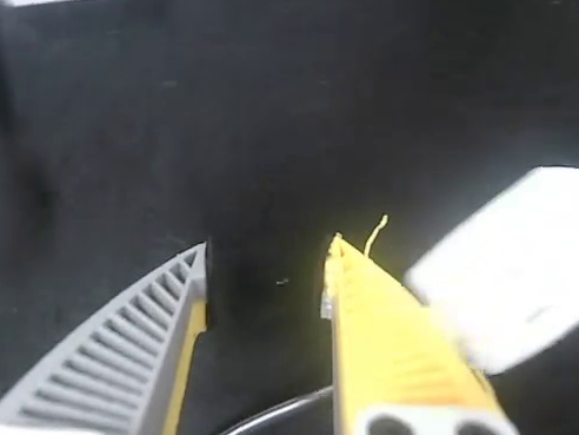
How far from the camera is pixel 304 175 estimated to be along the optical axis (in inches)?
5.61

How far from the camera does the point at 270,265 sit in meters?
0.144

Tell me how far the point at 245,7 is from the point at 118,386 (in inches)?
3.91

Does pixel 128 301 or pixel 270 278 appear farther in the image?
pixel 270 278

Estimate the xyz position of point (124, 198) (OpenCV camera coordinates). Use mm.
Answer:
(-43, -5, 137)

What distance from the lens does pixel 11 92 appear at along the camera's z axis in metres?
0.131

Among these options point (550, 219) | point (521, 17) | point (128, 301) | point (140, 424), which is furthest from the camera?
point (521, 17)

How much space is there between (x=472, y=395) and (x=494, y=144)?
0.287ft

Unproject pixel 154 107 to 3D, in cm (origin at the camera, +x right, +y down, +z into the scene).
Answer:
(-3.5, -2.9, 13.7)

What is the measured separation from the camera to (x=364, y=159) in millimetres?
144

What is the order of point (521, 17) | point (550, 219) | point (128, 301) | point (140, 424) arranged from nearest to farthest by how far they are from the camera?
point (140, 424) < point (128, 301) < point (550, 219) < point (521, 17)

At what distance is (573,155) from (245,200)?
0.302 feet

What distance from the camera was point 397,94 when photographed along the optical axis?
5.68 inches

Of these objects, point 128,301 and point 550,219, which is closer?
point 128,301

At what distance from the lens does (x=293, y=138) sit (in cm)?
14.1

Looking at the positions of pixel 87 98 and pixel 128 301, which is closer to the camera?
pixel 128 301

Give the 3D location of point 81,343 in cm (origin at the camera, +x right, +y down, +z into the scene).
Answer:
(-3.4, 2.1, 8.9)

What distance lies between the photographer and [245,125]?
140 mm

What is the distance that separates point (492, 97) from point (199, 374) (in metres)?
0.109

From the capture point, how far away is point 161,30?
0.136 m

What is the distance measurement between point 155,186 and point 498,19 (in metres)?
0.104

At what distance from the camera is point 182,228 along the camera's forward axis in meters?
0.140
